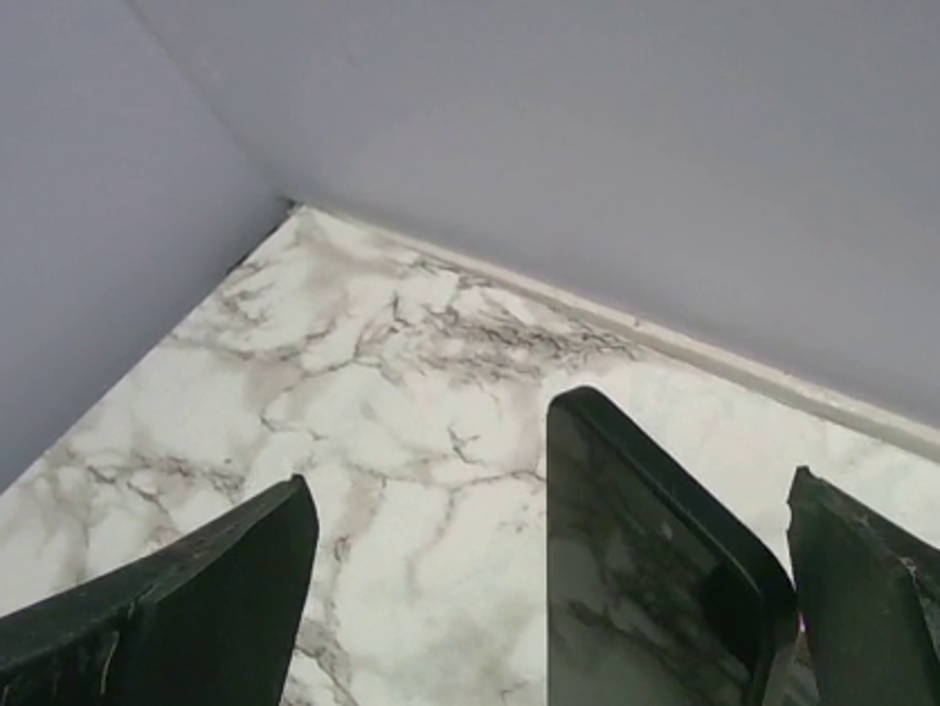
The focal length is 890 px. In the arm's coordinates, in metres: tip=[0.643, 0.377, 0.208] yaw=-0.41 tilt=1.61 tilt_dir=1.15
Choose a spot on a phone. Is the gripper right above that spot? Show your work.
Phone: pixel (673, 612)
Where the gripper would land: (628, 615)
Gap right in the picture: about 0.011 m
Gap up in the picture: about -0.006 m
Picture right, in the arm's axes = (cos(yaw), sin(yaw)) = (cos(-0.41), sin(-0.41)) = (0.917, -0.399)
Picture up, in the arm's axes = (-sin(yaw), cos(yaw)) = (0.399, 0.917)
Move = gap right * picture right + gap up * picture up = 0.011 * (0.917, -0.399) + (-0.006) * (0.399, 0.917) = (0.008, -0.010) m
New position = tip + move = (0.643, 0.377) + (0.008, -0.010) = (0.651, 0.367) m
Distance to move = sqrt(0.008^2 + (-0.010)^2) = 0.013 m
Lined up (within 0.02 m)? 0.013 < 0.02, so yes
